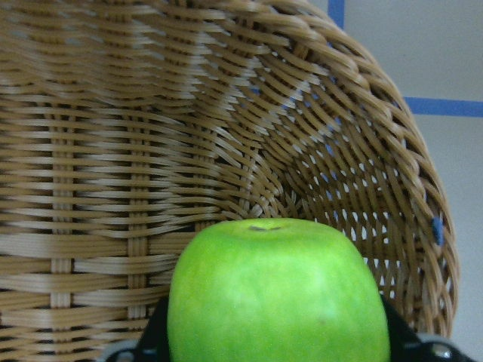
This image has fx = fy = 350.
What movement along the gripper's own three axes takes its tips to the apple at (267,289)? Tell me briefly.
Answer:
The move is 0.4 centimetres left, 2.7 centimetres up and 4.2 centimetres back.
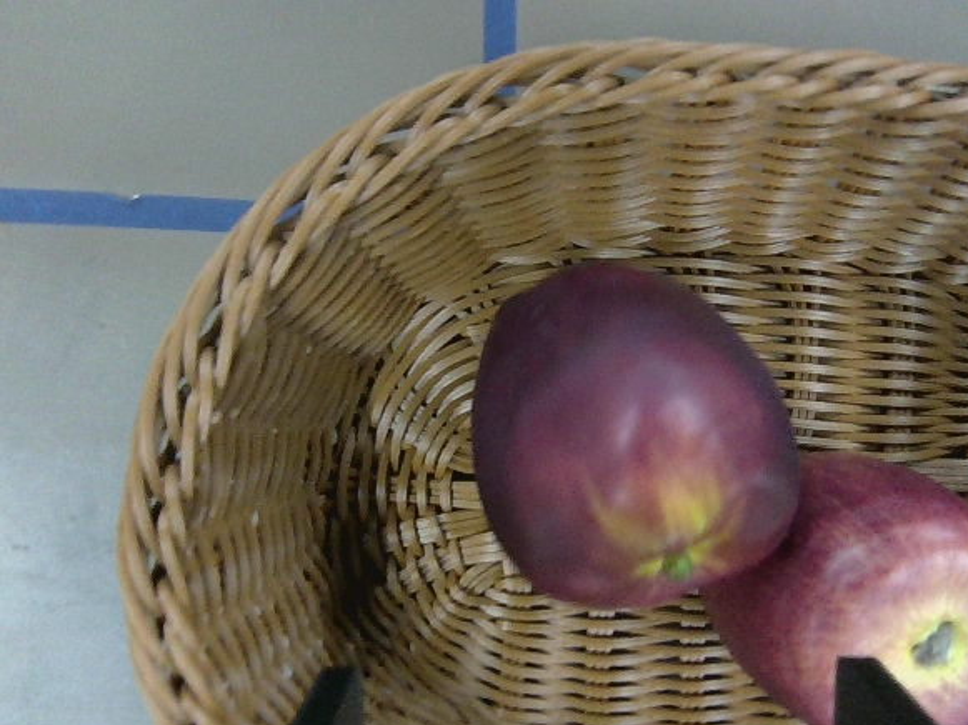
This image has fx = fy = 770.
What movement along the gripper's own three axes takes its tips to the apple at (890,570)? Tell me briefly.
Answer:
The move is 7.2 centimetres right, 1.5 centimetres up and 2.4 centimetres forward.
